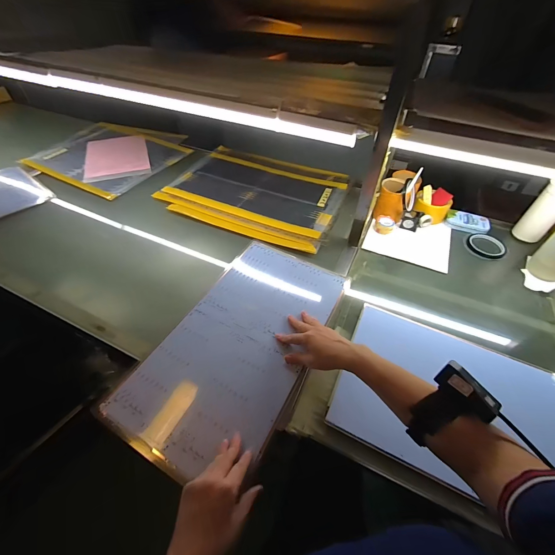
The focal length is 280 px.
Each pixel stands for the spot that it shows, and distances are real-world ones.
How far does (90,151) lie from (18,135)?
40.10 inches

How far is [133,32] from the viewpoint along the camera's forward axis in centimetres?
119.4

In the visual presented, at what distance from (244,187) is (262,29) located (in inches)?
57.86

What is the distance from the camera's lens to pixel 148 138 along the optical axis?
1186 millimetres

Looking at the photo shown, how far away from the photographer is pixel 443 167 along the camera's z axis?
157.7 cm

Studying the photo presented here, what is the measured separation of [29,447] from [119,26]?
1.720 m

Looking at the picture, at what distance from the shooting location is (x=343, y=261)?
0.710 meters

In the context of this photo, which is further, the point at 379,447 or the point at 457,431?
the point at 379,447

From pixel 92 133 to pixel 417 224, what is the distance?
1.359 metres

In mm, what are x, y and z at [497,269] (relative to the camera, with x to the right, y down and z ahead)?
(572, -19, 719)

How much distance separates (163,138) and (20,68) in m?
0.461

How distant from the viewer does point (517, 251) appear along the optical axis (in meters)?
0.752

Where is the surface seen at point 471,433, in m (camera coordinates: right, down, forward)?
(0.223, 0.180, 0.319)

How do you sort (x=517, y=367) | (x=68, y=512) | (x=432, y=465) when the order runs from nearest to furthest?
1. (x=432, y=465)
2. (x=517, y=367)
3. (x=68, y=512)

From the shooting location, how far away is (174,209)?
835 mm

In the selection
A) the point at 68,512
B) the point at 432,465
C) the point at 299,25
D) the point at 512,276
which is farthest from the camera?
the point at 299,25

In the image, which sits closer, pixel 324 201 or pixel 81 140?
pixel 324 201

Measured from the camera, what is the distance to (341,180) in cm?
95.8

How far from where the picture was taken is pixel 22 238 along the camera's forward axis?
2.942 feet

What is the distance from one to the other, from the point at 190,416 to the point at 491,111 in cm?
91.3

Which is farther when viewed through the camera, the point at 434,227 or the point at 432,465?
the point at 434,227

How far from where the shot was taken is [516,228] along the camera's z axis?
809 millimetres

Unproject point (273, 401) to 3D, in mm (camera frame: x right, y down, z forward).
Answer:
(-7, 213, 475)
